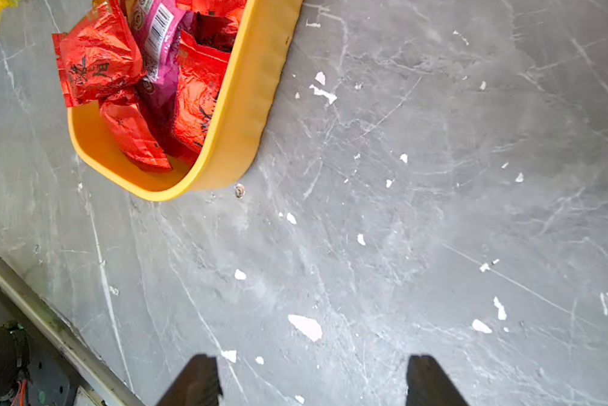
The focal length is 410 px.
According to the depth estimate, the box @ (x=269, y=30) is 27 centimeters from the camera.
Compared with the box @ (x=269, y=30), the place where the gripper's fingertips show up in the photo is lower.
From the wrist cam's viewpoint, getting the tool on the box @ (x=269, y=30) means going up.
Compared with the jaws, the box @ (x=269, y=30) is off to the left.
